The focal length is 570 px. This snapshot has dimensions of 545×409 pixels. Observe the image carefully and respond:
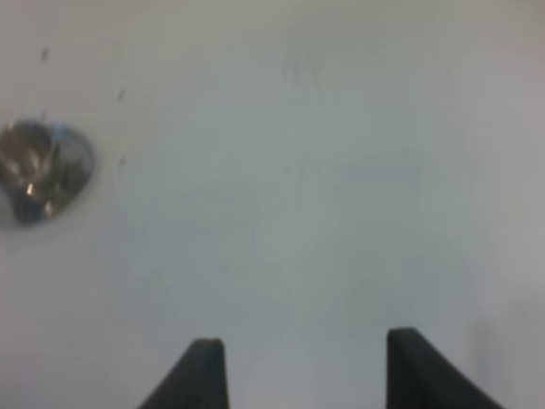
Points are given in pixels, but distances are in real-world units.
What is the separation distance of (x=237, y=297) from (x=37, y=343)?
0.321 ft

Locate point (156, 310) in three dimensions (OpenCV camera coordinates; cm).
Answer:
(-5.6, 5.1, 27.7)

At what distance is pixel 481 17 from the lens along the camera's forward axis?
1.166 feet

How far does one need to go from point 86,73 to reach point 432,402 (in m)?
0.336

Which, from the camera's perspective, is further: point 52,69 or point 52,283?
point 52,69

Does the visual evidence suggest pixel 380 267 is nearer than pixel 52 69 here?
Yes

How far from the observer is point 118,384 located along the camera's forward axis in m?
0.259

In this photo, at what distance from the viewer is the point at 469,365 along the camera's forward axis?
0.245m

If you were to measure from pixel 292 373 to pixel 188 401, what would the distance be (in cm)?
17.1

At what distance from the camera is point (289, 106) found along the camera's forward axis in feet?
1.104

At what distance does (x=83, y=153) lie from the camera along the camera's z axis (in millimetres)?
328

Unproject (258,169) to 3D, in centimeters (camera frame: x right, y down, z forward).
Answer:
(-0.8, -1.9, 31.5)

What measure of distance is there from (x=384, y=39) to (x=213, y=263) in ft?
0.583

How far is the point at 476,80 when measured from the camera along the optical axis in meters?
0.330

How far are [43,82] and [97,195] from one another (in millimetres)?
100

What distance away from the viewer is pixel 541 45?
33.9 centimetres

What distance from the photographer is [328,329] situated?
26.2 cm

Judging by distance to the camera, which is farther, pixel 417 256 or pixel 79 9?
pixel 79 9

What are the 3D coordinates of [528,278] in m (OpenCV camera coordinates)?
(0.118, 0.034, 0.264)

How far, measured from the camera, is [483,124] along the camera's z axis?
0.314 m

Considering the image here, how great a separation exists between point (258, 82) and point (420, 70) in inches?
3.79
